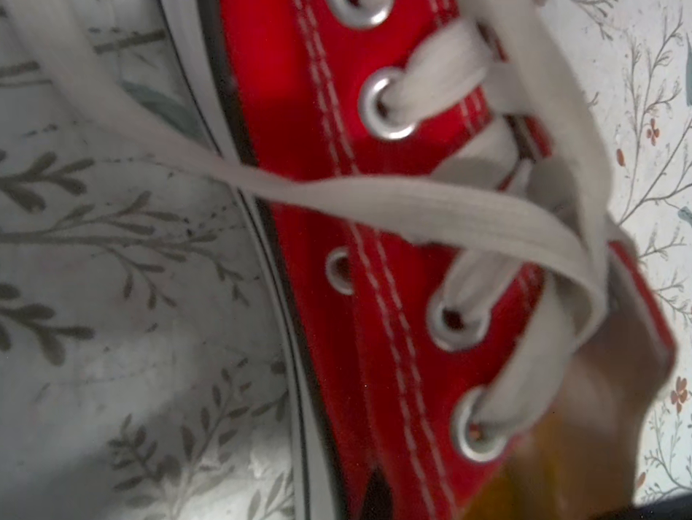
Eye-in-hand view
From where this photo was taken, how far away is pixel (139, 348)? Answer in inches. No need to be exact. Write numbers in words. Four inches
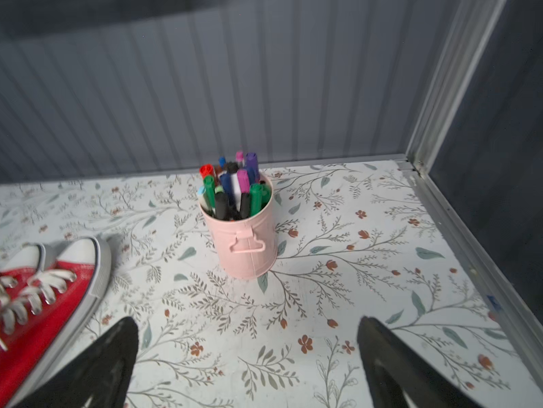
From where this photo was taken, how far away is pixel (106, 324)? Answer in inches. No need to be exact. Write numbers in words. Twelve inches
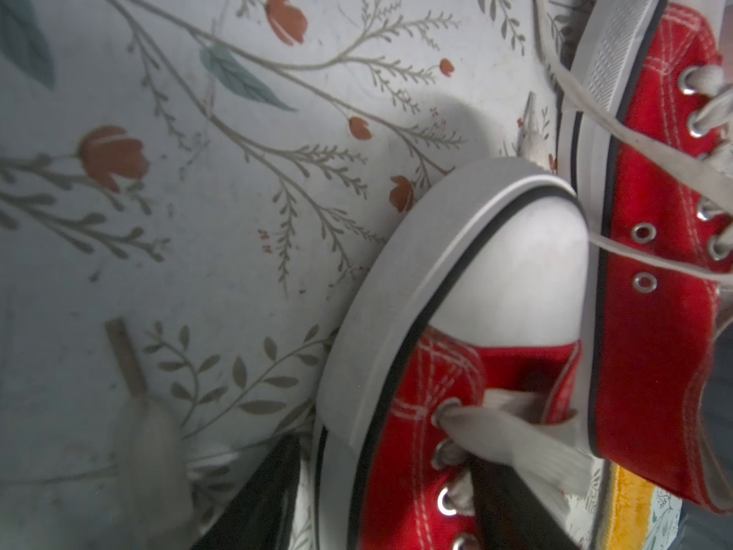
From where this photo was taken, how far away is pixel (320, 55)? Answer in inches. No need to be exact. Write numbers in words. Three inches
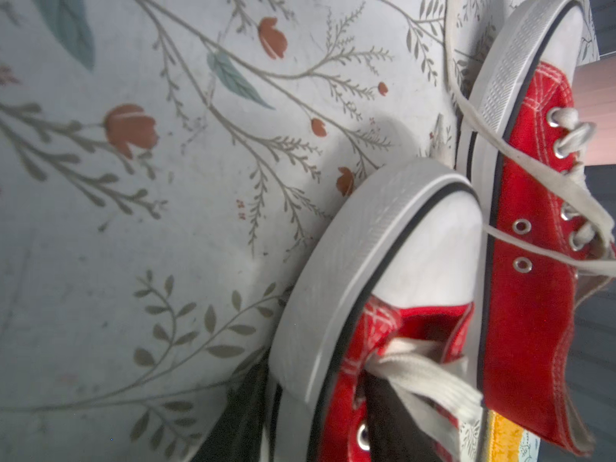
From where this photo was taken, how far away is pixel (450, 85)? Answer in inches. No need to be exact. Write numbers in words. Six inches
